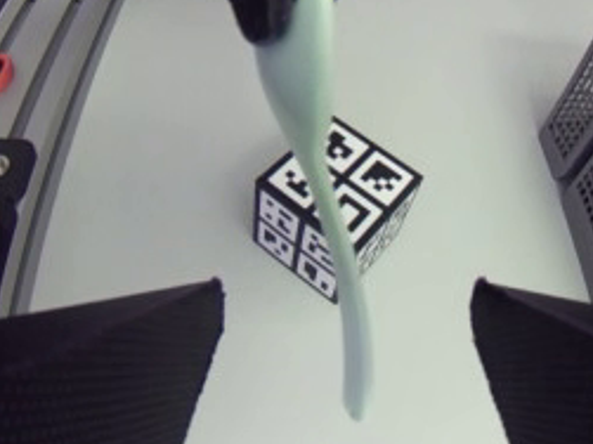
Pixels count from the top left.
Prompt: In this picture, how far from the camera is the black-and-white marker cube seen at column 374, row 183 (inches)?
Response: 10.3

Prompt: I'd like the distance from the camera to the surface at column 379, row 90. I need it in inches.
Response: 15.0

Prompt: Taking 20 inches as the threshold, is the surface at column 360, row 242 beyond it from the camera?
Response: nope

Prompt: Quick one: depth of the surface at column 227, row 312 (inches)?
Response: 11.2

